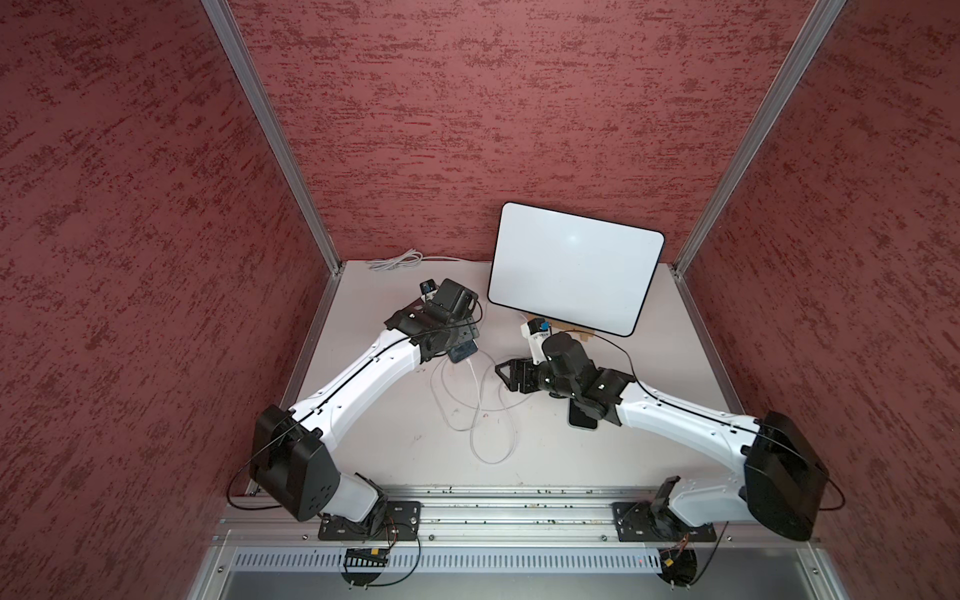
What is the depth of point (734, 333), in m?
1.002
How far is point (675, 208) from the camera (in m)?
1.104
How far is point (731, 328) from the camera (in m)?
1.020
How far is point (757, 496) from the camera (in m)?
0.436
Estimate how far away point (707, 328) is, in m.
1.130
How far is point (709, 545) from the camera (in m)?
0.731
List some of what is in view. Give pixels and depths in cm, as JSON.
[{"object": "white power strip cord", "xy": [411, 255], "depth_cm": 122.0}, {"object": "perforated cable tray", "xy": [314, 560], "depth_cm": 70.9}, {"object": "white board black frame", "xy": [582, 271], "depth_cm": 91.8}]
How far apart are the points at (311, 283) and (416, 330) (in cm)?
73.2
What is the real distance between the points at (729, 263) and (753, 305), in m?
0.151
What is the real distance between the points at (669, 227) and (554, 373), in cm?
76.8
